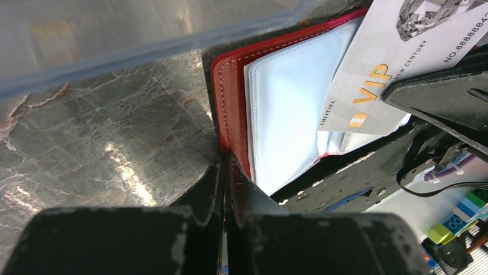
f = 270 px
Input: If the image is split into two equal columns numbered 0 and 1 from the right, which holds the white credit card near (424,25), column 0 or column 1?
Output: column 0
Input: Would swinging the camera left bring the white credit card near (424,25) closer to the middle of the image?
Output: no
